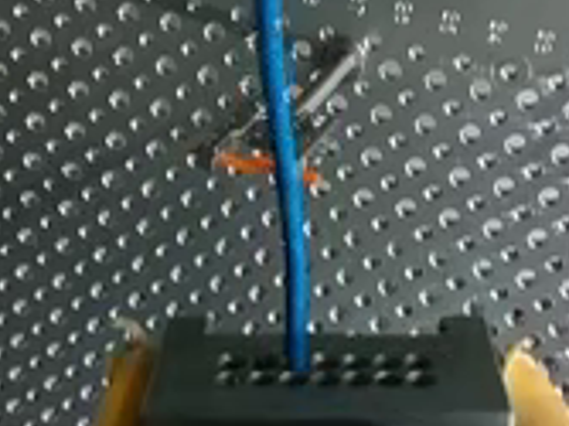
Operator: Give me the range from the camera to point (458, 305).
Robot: about 0.472 m
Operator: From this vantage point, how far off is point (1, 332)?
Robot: about 0.534 m
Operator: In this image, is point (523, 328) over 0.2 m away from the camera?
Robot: yes
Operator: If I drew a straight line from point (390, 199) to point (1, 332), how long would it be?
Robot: about 0.218 m
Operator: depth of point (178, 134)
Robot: about 0.477 m
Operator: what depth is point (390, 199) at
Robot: about 0.464 m
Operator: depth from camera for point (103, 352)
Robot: about 0.525 m
